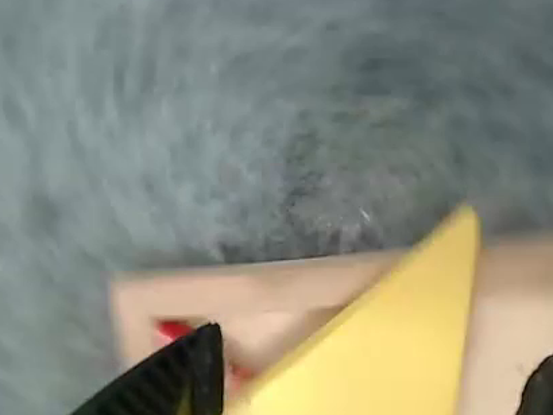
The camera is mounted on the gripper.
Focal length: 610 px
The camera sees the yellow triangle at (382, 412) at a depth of 0.139 m.
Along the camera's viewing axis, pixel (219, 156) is 0.146 m out.
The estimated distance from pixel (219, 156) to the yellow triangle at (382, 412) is 0.072 m.
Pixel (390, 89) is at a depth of 0.139 m.
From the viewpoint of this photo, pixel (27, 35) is 0.147 m away.
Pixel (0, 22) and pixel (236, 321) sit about 0.090 m from each other.
